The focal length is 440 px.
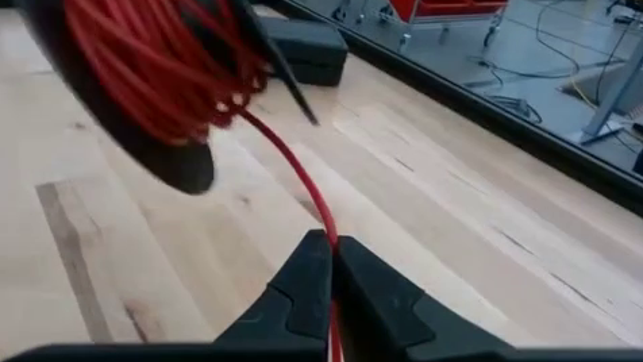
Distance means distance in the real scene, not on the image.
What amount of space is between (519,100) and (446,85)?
8.456ft

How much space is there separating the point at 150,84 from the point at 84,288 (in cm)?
14.1

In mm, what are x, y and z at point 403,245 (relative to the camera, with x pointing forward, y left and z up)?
(257, -46, -37)

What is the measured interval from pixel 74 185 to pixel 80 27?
188 mm

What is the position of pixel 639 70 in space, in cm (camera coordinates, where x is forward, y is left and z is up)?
(234.0, -162.6, 56.6)

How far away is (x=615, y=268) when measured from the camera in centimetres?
28.0

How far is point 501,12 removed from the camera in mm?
3551

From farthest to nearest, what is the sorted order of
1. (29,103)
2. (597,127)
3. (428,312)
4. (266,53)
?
(597,127) → (29,103) → (266,53) → (428,312)

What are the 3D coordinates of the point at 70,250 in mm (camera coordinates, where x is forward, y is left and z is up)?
(202, 121, -34)

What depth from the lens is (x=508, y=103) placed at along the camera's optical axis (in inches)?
104.56

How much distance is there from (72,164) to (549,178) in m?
0.348

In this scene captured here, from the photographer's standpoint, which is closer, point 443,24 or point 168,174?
point 168,174

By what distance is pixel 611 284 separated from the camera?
26.6cm

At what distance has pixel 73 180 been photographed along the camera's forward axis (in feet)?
0.796

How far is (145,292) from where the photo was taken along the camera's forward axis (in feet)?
0.631

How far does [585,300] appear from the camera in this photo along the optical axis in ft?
0.817

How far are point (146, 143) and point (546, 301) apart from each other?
0.230 m

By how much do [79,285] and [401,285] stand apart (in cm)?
16.6

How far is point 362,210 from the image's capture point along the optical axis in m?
0.276

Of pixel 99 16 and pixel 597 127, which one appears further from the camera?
pixel 597 127

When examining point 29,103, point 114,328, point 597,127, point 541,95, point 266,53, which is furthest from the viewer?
point 541,95

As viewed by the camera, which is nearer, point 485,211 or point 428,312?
point 428,312

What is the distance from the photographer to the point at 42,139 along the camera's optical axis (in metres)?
0.267
